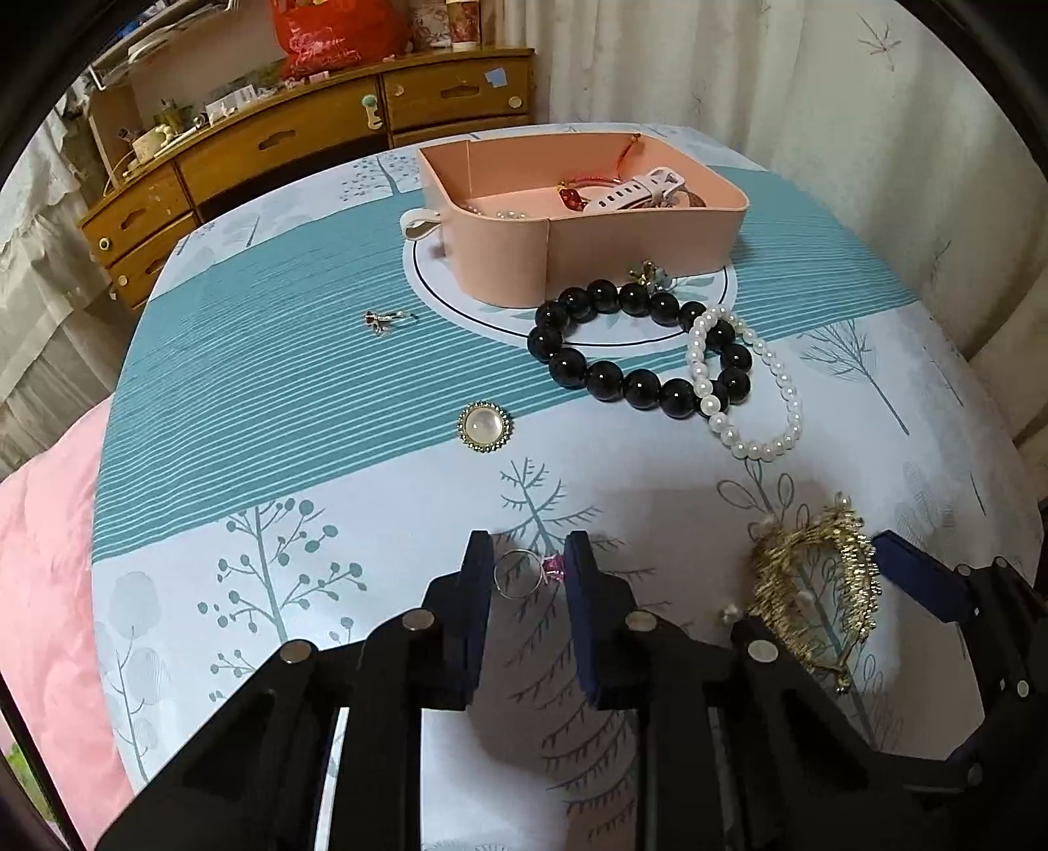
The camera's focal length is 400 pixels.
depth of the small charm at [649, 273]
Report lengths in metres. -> 0.184 metres
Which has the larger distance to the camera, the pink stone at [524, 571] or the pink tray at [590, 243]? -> the pink tray
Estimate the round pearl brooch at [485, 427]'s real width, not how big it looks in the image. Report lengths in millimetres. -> 21 millimetres
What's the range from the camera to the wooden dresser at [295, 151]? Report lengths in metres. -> 0.607 metres
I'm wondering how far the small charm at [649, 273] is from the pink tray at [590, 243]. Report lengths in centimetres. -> 3.9 centimetres
